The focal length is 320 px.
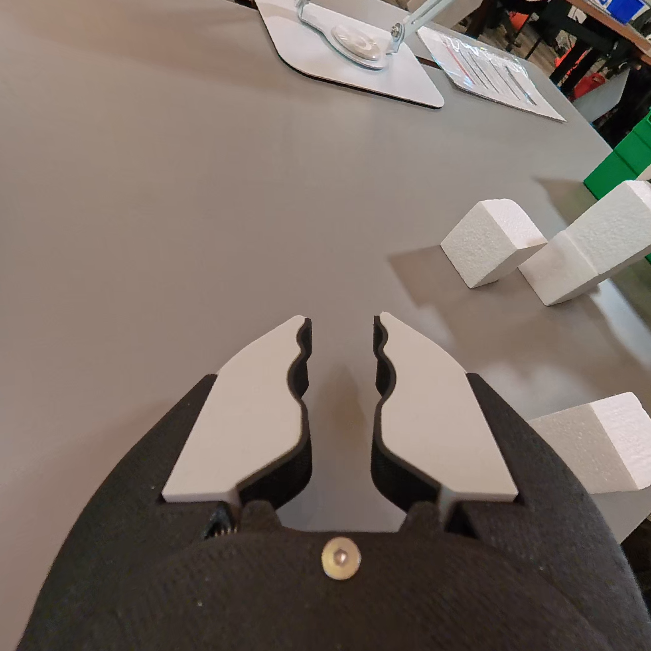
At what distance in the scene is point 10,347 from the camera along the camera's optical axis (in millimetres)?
145

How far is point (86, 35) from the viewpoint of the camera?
26.0 cm

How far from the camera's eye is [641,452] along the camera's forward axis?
0.165 m

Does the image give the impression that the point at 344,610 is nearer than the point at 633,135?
Yes

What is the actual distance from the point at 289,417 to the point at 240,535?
0.098ft

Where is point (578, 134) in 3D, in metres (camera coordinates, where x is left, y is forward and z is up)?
(-0.477, 0.588, 0.357)

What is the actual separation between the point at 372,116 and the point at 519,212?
0.634ft

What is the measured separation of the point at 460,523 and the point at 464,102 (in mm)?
571

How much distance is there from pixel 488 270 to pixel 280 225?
0.162 meters

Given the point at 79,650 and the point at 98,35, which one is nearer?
the point at 79,650

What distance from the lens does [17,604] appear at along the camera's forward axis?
0.109 meters

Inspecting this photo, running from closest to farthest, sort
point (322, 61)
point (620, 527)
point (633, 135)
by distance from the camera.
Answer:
point (620, 527), point (322, 61), point (633, 135)

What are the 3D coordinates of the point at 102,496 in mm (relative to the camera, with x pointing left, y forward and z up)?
(43, 64, -33)

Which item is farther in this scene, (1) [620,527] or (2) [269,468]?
(1) [620,527]

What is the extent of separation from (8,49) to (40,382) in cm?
23.2

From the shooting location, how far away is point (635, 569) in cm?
24.3

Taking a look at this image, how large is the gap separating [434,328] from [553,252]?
14.9 centimetres

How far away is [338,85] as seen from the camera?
359 millimetres

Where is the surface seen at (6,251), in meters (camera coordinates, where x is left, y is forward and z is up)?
(0.149, 0.165, 0.034)

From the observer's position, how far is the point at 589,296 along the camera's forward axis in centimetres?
32.3

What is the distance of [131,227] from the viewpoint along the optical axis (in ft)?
0.630

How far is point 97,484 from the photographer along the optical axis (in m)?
0.130

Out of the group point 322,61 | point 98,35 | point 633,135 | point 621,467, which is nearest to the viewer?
point 621,467
